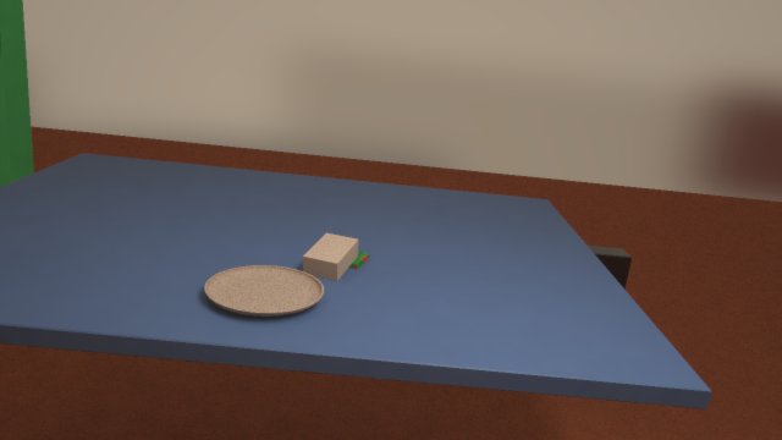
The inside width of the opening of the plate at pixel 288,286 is 0.173 m.
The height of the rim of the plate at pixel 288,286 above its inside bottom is 0.012 m.
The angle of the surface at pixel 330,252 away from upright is 82 degrees.
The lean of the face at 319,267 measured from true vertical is 7 degrees.
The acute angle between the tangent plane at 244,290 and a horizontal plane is 0 degrees.
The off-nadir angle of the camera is 73 degrees.
